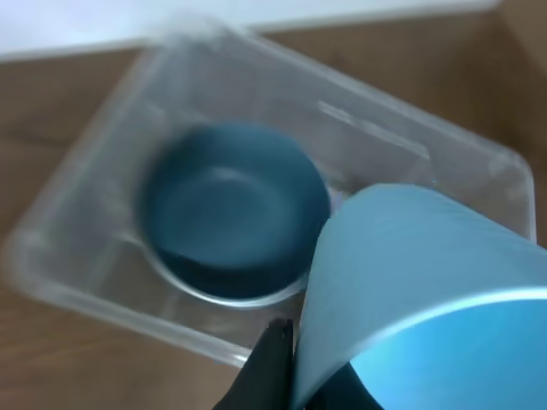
What's the distance between pixel [238, 158] and the dark blue bowl near [225, 211]? approximately 54 millimetres
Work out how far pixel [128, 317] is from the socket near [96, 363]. no socket visible
Give a pixel on any container, and its distance along the optical axis in mm. [49, 244], 243 millimetres
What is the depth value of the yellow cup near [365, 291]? no yellow cup in this image
How far off is pixel [18, 320] from whoever took this picture? approximately 328 millimetres
